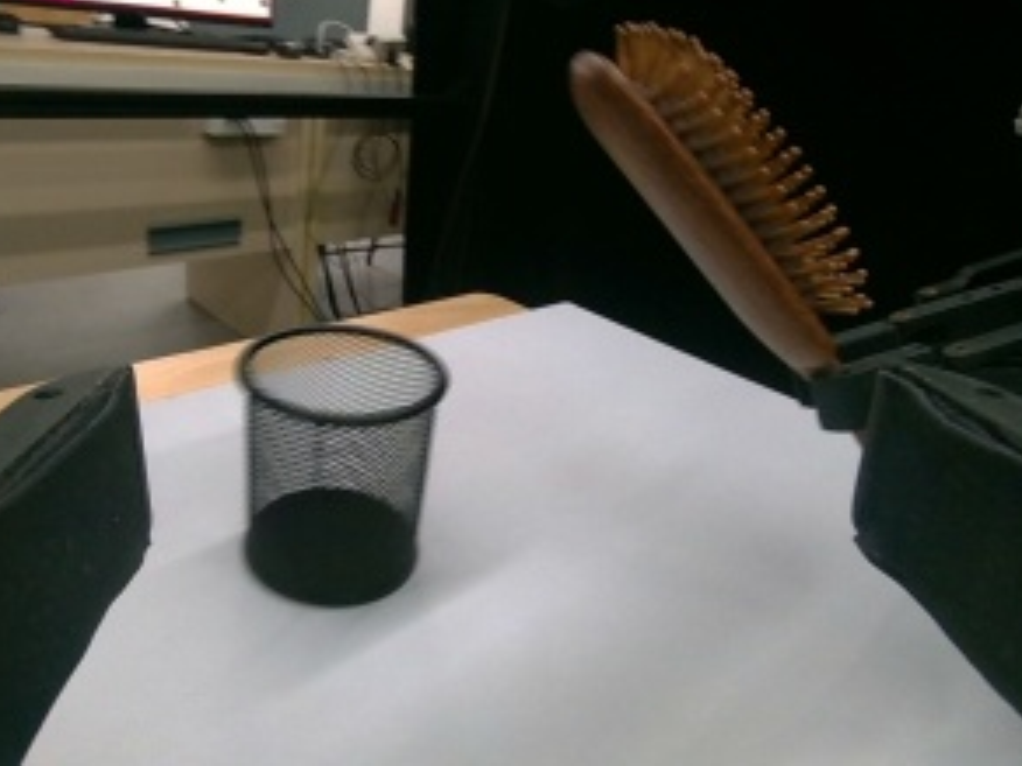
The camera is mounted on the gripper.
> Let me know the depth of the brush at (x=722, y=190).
257 millimeters
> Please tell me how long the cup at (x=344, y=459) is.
127 millimeters
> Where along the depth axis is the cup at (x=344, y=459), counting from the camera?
296 millimeters
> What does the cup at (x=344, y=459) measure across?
72 millimeters
